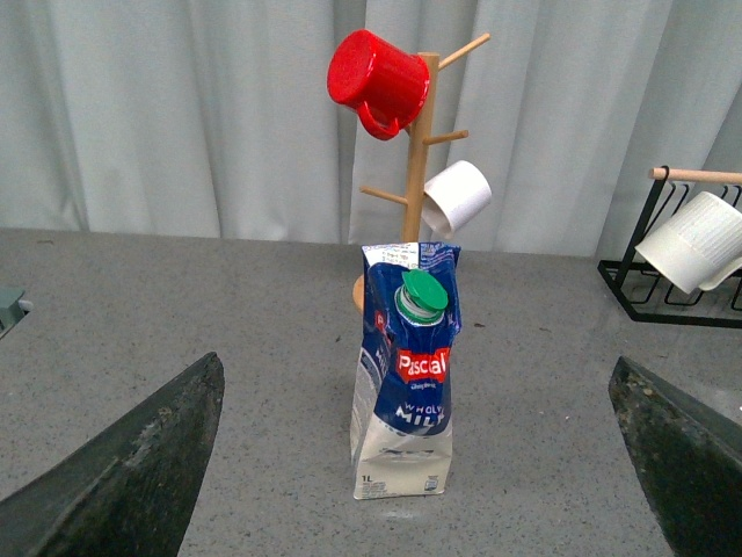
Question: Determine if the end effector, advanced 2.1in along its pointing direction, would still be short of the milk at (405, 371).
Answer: Yes

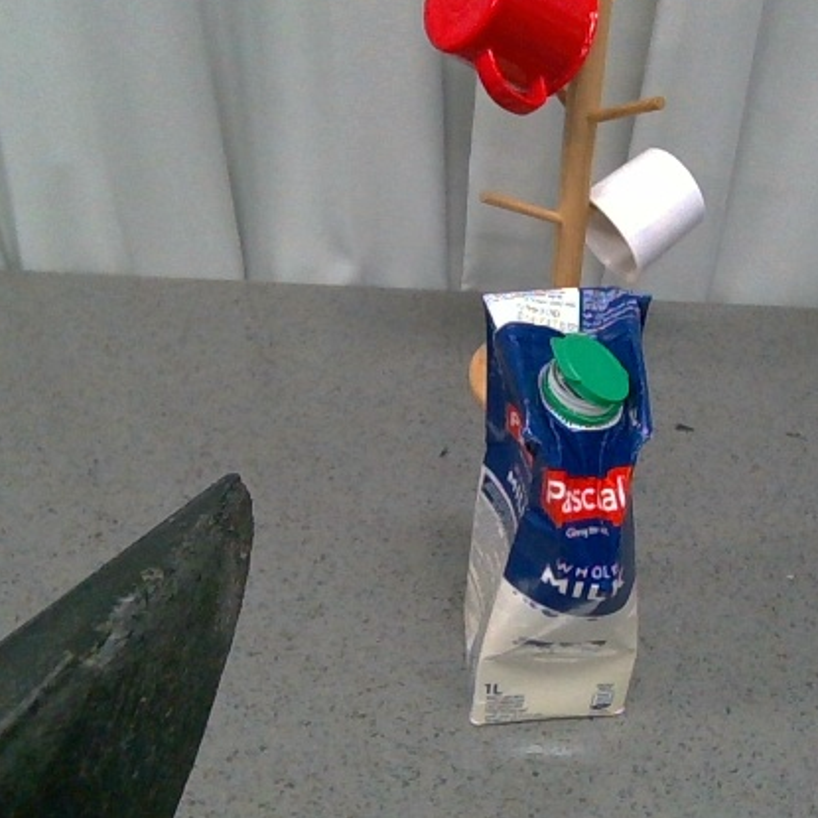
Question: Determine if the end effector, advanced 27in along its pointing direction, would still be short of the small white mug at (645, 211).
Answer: No

